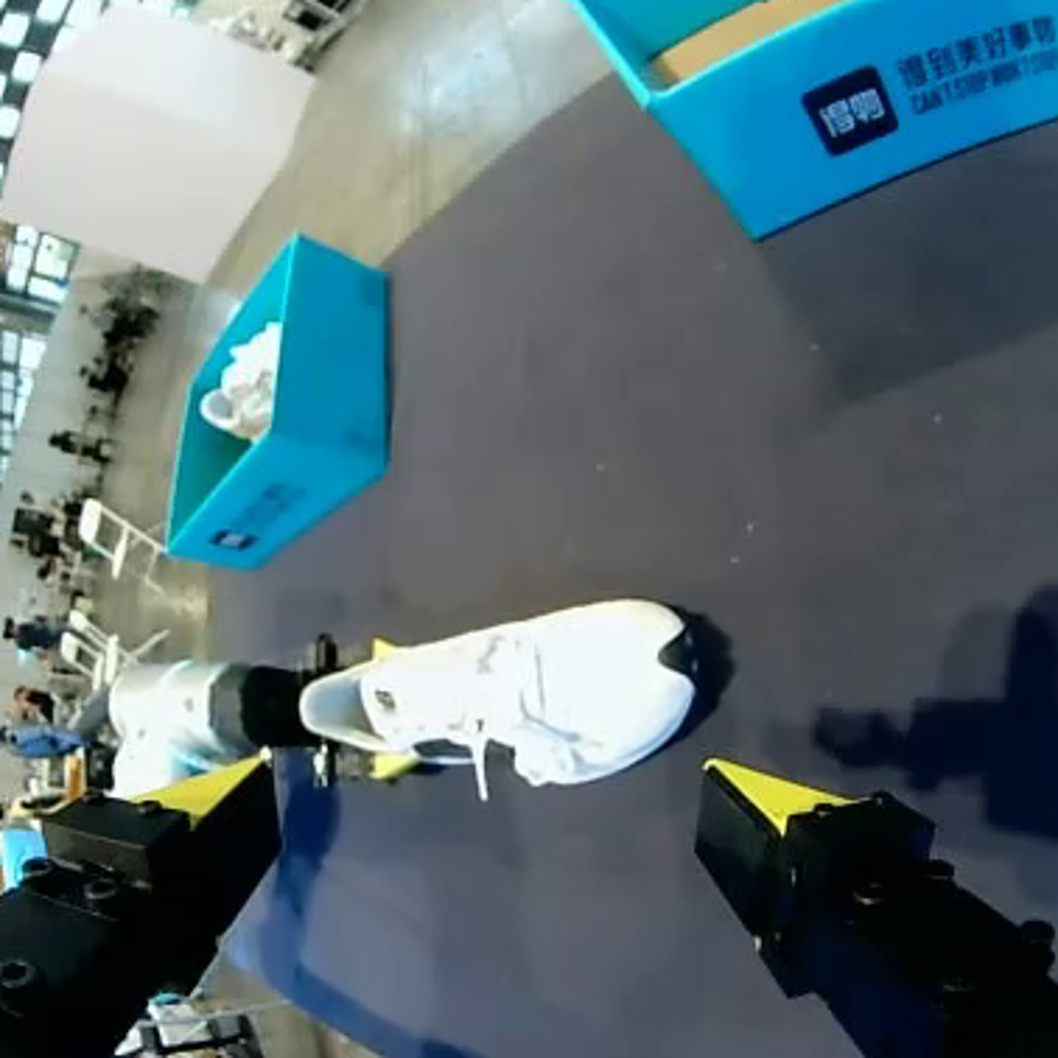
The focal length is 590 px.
A gripper closing on the sneaker seen at (x=577, y=692) needs an opening of about 0.089 m.
The camera is separated from the sneaker seen at (x=577, y=692) by 0.309 m.
